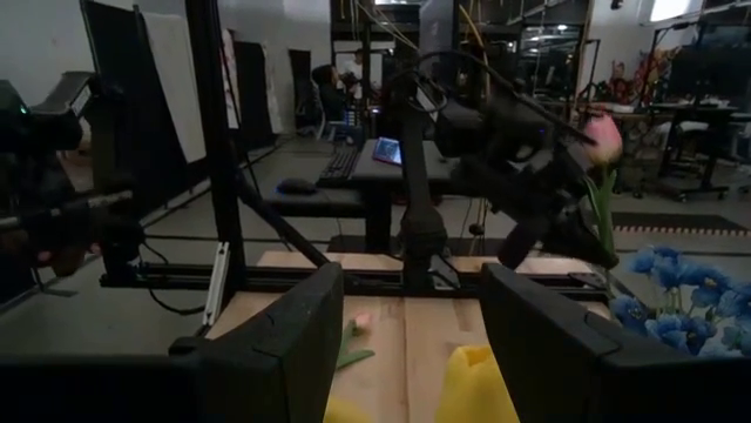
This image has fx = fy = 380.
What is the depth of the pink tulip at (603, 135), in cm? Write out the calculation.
Real size ≈ 5.2 cm
Opposite edges: (603, 115), (603, 163)
Size in the image = 163 - 115 = 48 px
Distance from the camera = focal length × real size / size in the image = 380 × 5.2 / 48 = 41.2 cm
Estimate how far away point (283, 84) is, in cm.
544.3
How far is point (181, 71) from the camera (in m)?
3.522
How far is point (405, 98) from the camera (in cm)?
67.5
